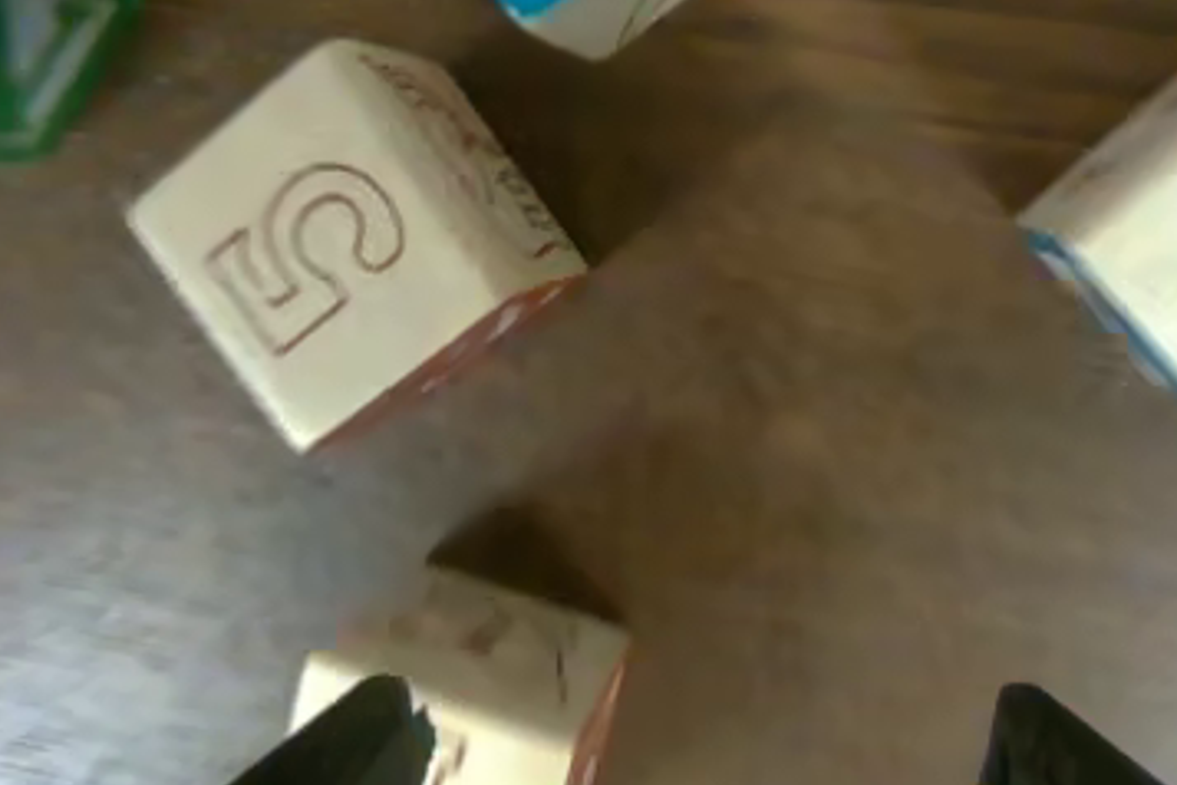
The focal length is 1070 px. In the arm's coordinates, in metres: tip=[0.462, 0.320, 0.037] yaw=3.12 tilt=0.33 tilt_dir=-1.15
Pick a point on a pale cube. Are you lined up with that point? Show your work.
Pale cube: pixel (492, 710)
Going straight down, the gripper lands at: (745, 575)
Gap right in the picture ≈ -0.023 m
Gap up in the picture ≈ -0.005 m
Picture right, in the arm's axes = (cos(yaw), sin(yaw)) = (cos(3.12), sin(3.12)) = (-1.000, 0.022)
Picture up, in the arm's axes = (-sin(yaw), cos(yaw)) = (-0.022, -1.000)
Move = gap right × picture right + gap up × picture up = -0.023 × (-1.000, 0.022) + (-0.005) × (-0.022, -1.000) = (0.023, 0.004) m
Goal = tip + move = (0.462, 0.320) + (0.023, 0.004) = (0.485, 0.324) m
Length of the move = √(0.023² + 0.004²) = 0.023 m
Lined up (within 0.02 m)? 0.023 ≥ 0.02, so no
